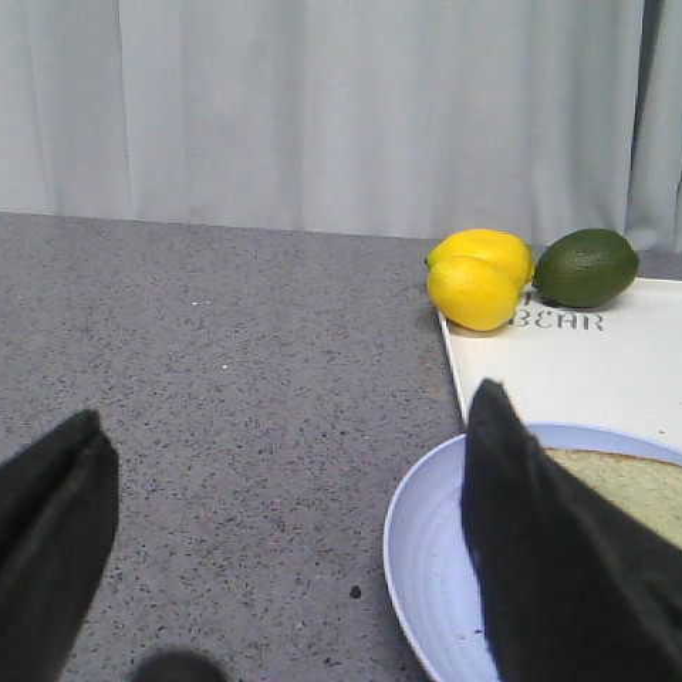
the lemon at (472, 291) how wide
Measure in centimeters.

7.4 centimeters

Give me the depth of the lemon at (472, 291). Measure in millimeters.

544 millimeters

